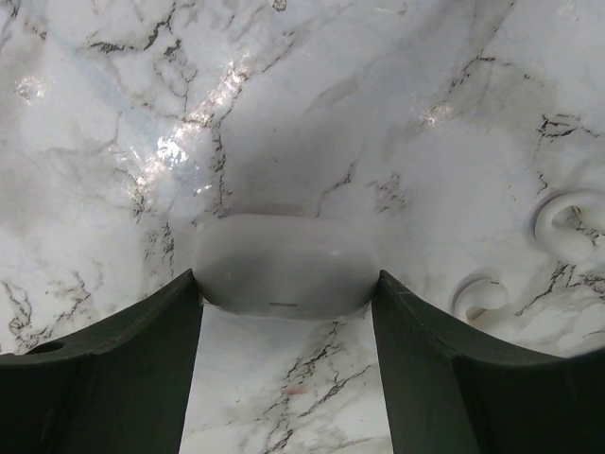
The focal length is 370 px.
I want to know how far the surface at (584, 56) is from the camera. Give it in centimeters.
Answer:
11.8 cm.
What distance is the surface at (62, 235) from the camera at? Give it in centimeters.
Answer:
14.6 cm.
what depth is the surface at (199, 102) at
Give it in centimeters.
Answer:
12.5 cm.
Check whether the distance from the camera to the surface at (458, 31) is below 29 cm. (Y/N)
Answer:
Y.
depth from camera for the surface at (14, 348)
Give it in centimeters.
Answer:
17.0 cm.
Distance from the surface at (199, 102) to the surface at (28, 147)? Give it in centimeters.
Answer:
6.5 cm.
